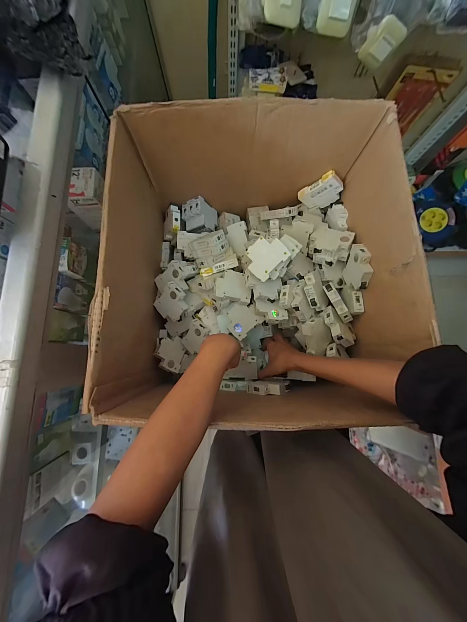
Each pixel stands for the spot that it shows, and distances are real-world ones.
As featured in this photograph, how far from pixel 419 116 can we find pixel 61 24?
1258mm

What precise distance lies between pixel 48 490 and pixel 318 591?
0.457 meters

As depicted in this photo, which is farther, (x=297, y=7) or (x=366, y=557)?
(x=297, y=7)

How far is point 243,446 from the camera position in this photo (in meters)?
0.393

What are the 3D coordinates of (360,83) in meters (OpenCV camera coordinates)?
(0.474, -0.858, 0.867)

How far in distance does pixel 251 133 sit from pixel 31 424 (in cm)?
52.9

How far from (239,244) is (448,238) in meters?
1.485

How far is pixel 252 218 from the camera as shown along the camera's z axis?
1.885ft

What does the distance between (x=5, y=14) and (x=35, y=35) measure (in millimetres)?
36

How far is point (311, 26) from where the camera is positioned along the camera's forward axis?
49.9 cm

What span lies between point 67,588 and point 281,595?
143 millimetres

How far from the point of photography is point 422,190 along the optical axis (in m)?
1.343

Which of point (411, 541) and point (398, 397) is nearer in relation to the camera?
point (411, 541)

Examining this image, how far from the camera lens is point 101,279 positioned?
0.296 metres

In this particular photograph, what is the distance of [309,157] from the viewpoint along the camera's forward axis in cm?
44.0

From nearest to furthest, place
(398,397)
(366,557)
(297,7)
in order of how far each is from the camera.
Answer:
1. (366,557)
2. (398,397)
3. (297,7)

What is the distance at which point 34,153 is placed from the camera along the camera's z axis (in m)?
0.286

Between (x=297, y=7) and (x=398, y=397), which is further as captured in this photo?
(x=297, y=7)

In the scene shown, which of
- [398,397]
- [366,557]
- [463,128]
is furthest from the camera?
[463,128]

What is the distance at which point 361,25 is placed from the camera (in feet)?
1.754

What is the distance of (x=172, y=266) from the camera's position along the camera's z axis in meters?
0.489

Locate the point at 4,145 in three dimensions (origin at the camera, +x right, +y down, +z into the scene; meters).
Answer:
(-0.272, -0.197, 0.265)

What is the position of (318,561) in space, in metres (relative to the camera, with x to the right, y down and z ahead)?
(0.061, 0.181, 0.173)
